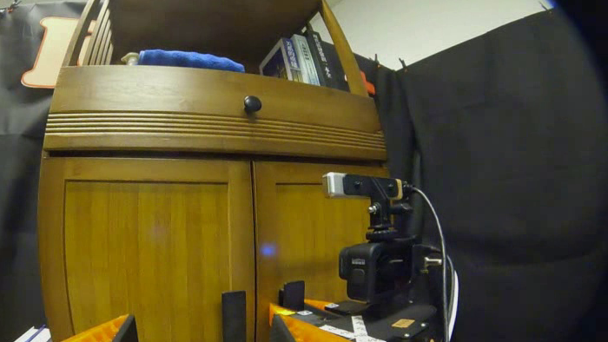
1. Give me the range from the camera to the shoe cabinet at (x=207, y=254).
Its depth is about 29.9cm.
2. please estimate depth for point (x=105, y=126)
Its depth is about 26.1cm.
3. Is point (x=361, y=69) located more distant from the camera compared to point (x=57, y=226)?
yes
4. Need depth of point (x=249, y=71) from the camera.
77.4cm, roughly.
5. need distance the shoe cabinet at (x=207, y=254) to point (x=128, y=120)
Roughly 21.1cm.
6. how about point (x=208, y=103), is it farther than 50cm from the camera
no
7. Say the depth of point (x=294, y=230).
It's about 37.1cm away.
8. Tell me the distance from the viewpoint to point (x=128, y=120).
It's roughly 27.9cm from the lens.
